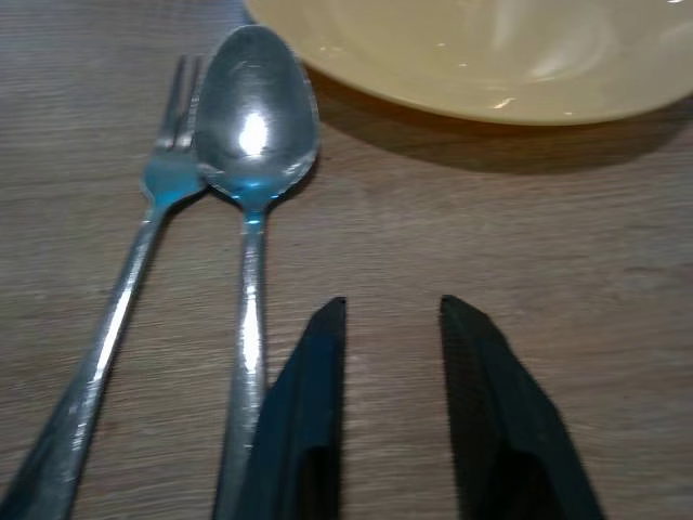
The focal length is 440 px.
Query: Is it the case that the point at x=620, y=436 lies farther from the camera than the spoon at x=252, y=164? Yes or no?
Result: no
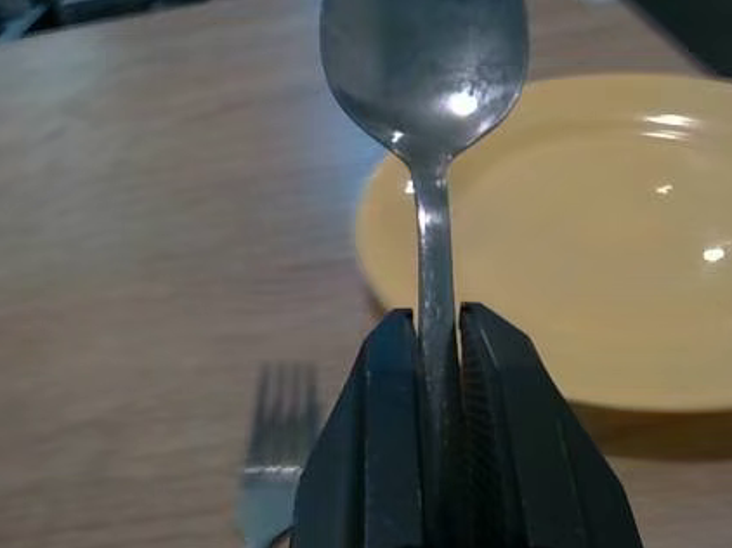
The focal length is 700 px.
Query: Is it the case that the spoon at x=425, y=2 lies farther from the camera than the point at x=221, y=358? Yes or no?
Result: no
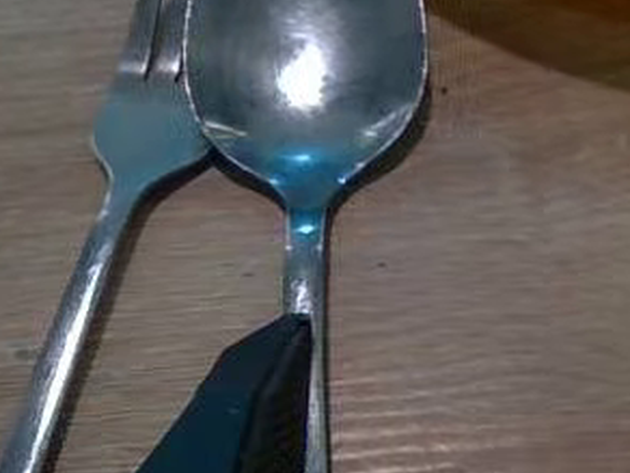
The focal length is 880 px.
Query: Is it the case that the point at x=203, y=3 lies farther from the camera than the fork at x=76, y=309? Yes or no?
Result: yes
